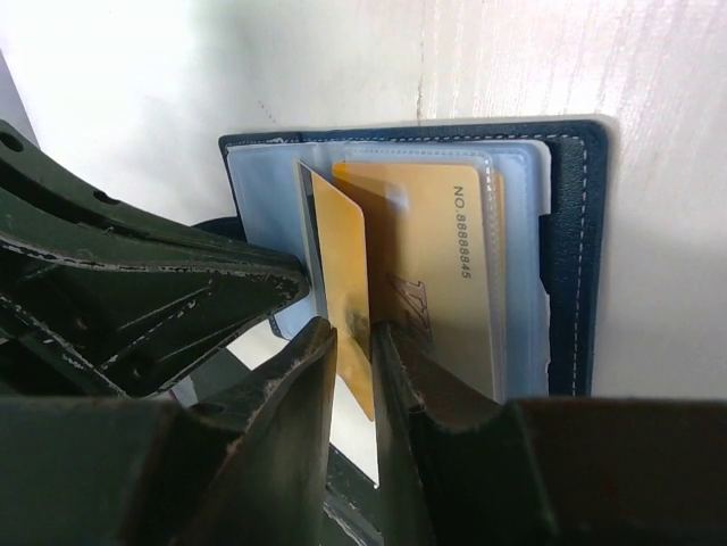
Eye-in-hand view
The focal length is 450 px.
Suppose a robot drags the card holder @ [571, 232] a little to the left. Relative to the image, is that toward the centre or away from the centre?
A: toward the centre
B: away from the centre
A

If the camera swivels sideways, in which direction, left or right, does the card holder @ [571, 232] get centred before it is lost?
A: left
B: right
B

